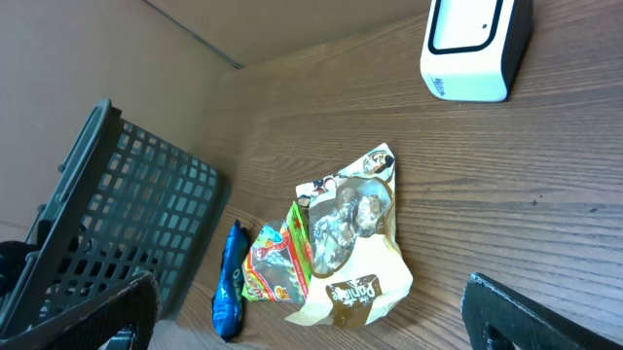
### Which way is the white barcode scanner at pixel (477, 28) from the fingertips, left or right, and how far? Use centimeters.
16.8 cm right

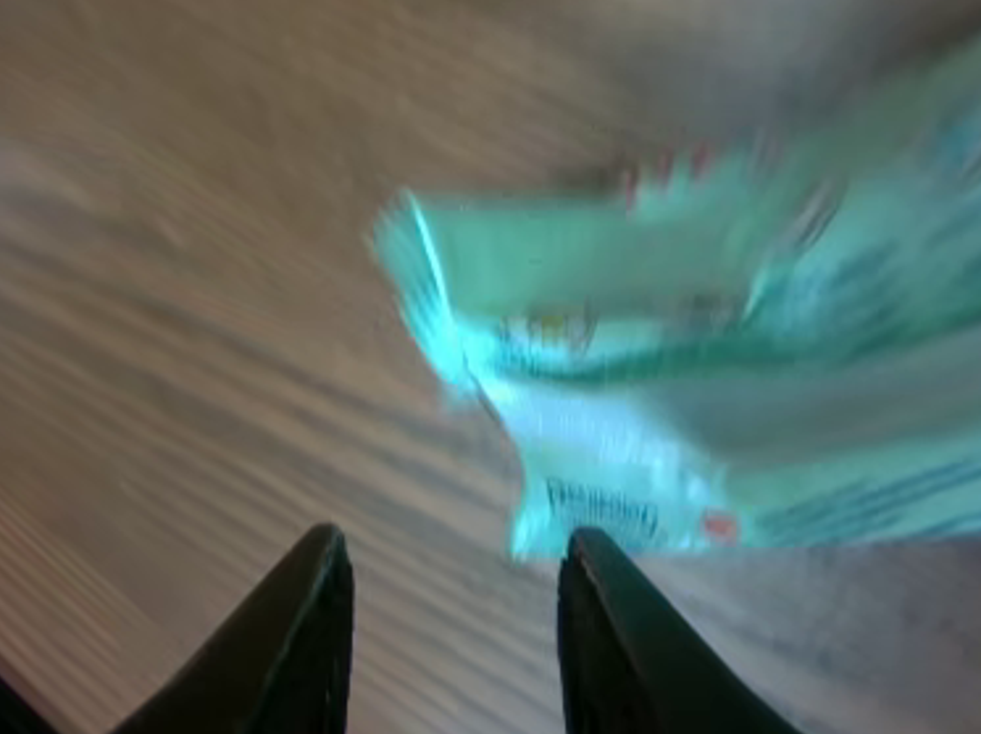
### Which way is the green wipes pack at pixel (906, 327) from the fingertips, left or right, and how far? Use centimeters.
5.5 cm right

